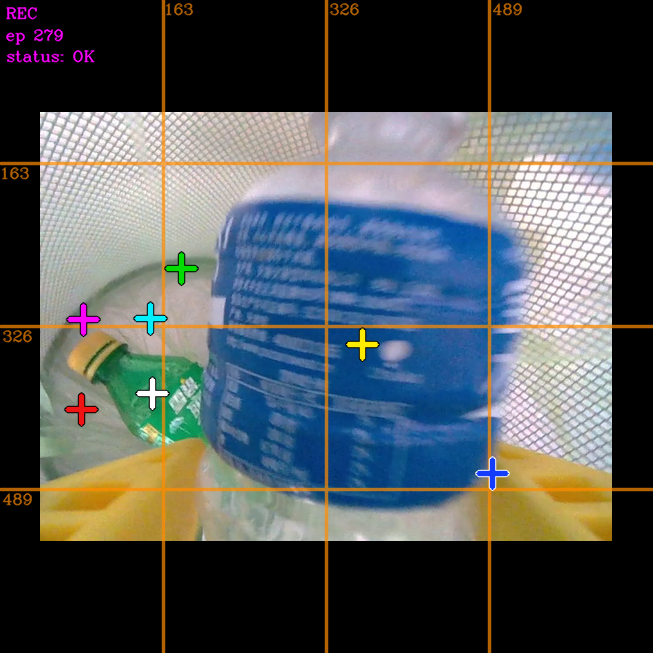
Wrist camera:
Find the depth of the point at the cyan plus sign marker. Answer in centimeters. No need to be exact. 27 cm
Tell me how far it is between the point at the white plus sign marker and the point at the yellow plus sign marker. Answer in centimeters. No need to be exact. 21 cm
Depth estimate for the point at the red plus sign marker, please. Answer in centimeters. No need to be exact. 24 cm
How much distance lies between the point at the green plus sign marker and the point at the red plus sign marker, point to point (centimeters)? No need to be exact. 12 cm
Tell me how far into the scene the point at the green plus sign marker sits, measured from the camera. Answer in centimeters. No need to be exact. 28 cm
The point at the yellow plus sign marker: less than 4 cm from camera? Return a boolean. False
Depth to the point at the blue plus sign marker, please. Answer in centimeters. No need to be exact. 8 cm
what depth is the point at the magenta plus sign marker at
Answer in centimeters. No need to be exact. 25 cm
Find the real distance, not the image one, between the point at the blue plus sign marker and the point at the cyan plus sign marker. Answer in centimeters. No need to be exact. 26 cm
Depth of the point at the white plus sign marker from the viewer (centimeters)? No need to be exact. 23 cm
